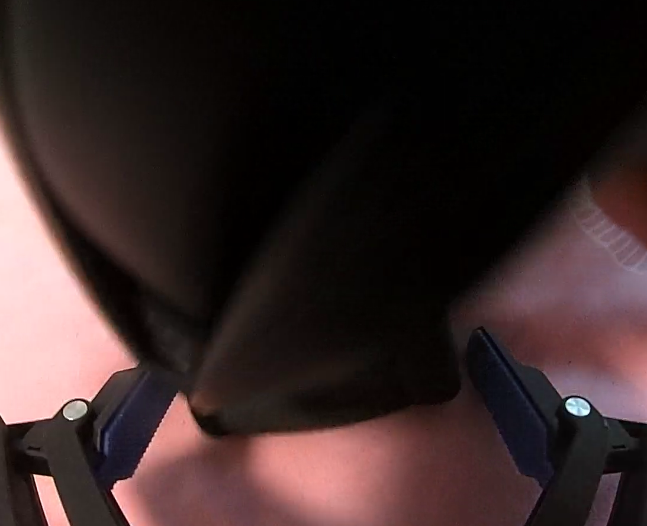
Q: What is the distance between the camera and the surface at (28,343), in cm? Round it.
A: 14 cm or so.
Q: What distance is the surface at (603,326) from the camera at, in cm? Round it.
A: It's 10 cm away.
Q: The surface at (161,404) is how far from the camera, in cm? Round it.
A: It's roughly 9 cm from the lens.
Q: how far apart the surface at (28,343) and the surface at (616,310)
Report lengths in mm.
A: Straight line: 262 mm.
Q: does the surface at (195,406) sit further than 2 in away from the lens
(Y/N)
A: Y
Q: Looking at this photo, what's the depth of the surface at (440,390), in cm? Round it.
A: Roughly 10 cm.
